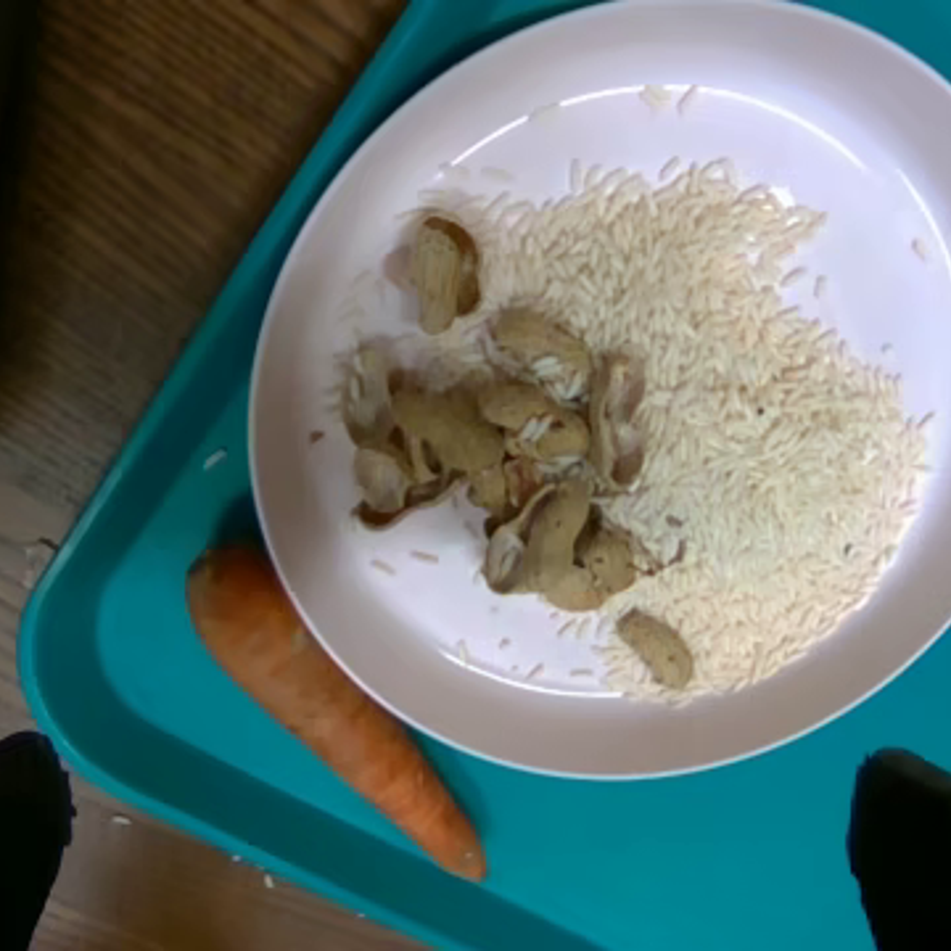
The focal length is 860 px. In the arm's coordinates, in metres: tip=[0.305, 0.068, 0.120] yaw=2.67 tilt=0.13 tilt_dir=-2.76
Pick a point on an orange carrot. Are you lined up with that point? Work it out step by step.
Orange carrot: pixel (252, 630)
Where the gripper would land: (419, 460)
Error right in the image ≈ -0.040 m
Error up in the image ≈ -0.038 m
Image right, in the arm's axes = (cos(yaw), sin(yaw)) = (cos(2.67), sin(2.67)) = (-0.891, 0.454)
Image up, in the arm's axes = (-sin(yaw), cos(yaw)) = (-0.454, -0.891)
Move = error right × image right + error up × image up = -0.040 × (-0.891, 0.454) + (-0.038) × (-0.454, -0.891) = (0.053, 0.016) m
Goal = tip + move = (0.305, 0.068) + (0.053, 0.016) = (0.358, 0.084) m
Length of the move = √(0.053² + 0.016²) = 0.055 m
Lined up (within 0.02 m)? 0.055 ≥ 0.02, so no
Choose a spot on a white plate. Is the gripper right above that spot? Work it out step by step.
White plate: pixel (838, 122)
Where the gripper would land: (419, 460)
Error right in the image ≈ 0.092 m
Error up in the image ≈ 0.073 m
Image right, in the arm's axes = (cos(yaw), sin(yaw)) = (cos(2.67), sin(2.67)) = (-0.891, 0.454)
Image up, in the arm's axes = (-sin(yaw), cos(yaw)) = (-0.454, -0.891)
Move = error right × image right + error up × image up = 0.092 × (-0.891, 0.454) + 0.073 × (-0.454, -0.891) = (-0.115, -0.023) m
Goal = tip + move = (0.305, 0.068) + (-0.115, -0.023) = (0.190, 0.045) m
Length of the move = √((-0.115)² + (-0.023)²) = 0.117 m
Lined up (within 0.02 m)? 0.117 ≥ 0.02, so no
